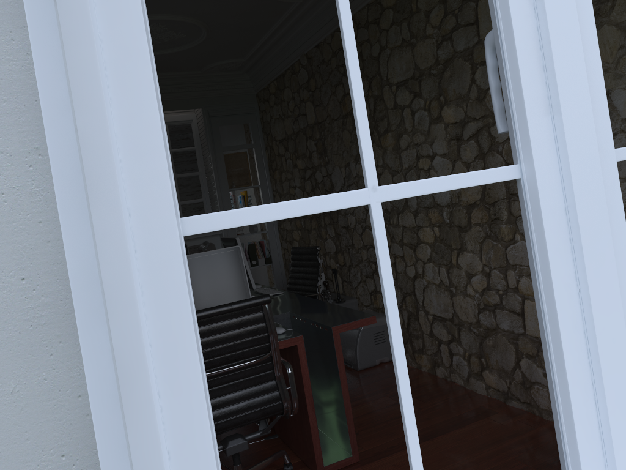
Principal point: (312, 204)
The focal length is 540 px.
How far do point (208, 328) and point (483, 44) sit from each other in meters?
2.11

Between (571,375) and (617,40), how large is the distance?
6.41 feet

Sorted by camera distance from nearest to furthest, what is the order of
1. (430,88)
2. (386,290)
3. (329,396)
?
(386,290) < (329,396) < (430,88)

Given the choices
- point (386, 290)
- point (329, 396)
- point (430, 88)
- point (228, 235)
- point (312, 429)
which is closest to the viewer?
point (386, 290)

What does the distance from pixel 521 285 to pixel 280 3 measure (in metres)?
2.83

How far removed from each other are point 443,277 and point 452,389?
0.75 meters

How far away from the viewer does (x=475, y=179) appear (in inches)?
32.5

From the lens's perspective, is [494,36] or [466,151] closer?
[494,36]

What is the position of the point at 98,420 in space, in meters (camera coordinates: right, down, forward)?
(-0.22, 0.22, 0.57)

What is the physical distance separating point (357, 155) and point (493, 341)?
1877 millimetres

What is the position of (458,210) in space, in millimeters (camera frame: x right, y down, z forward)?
(921, 39, 3433)

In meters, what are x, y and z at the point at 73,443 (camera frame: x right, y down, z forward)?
(-0.30, 0.30, 0.68)

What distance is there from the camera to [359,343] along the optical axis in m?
4.31

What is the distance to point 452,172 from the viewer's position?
135 inches

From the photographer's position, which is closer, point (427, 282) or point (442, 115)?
point (442, 115)

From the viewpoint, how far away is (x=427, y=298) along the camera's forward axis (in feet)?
12.7

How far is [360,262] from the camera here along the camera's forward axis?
4752 millimetres

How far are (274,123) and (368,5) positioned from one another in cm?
239

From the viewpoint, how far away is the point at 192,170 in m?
6.59

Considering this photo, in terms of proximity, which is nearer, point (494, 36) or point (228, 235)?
point (494, 36)

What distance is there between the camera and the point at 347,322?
2.89m

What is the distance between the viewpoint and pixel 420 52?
3.54 meters

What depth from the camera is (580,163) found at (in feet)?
2.82
